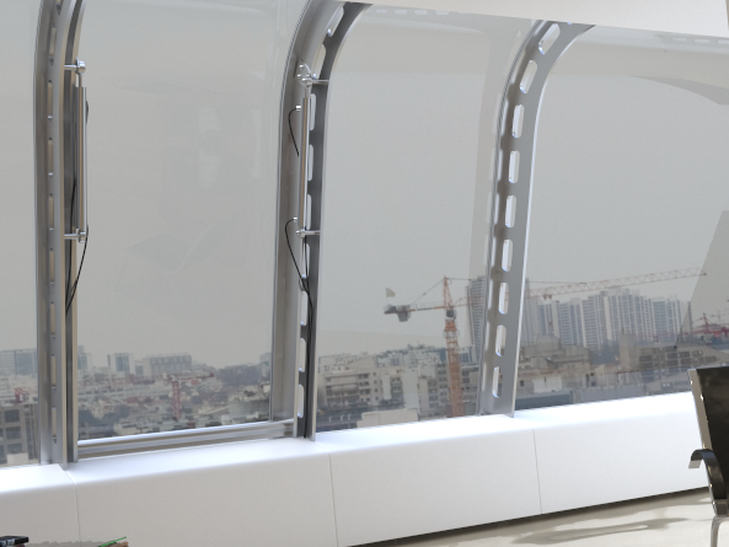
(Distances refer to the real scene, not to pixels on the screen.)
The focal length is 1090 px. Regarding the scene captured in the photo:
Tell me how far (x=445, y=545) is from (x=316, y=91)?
111 inches

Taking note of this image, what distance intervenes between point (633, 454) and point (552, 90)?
2584mm

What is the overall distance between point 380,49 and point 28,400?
2943mm

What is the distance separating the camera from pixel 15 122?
586 cm

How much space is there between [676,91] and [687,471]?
274 centimetres

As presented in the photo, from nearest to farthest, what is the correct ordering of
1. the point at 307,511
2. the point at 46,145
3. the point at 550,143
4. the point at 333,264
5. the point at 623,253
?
1. the point at 46,145
2. the point at 307,511
3. the point at 333,264
4. the point at 550,143
5. the point at 623,253

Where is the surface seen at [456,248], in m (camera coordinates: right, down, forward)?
(0.62, -0.16, 7.39)

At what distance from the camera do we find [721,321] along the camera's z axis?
874cm

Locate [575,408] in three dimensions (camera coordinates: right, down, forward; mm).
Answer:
(1508, 966, 7773)

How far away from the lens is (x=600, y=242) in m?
8.00

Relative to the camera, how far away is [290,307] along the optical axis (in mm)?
6688

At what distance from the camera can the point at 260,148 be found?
657 cm

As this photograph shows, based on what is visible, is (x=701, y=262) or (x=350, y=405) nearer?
(x=350, y=405)

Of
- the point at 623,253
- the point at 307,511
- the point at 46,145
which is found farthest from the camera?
the point at 623,253

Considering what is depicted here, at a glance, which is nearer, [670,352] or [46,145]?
[46,145]

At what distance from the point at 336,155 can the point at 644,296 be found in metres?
2.86

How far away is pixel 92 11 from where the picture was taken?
19.0ft

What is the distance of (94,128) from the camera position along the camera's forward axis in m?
6.07

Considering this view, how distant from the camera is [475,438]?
703cm

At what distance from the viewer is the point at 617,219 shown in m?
8.04

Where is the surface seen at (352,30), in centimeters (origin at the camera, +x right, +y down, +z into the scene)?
(-7, -143, 653)

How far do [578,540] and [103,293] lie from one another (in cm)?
310

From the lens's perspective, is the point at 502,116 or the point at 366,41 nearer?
the point at 366,41
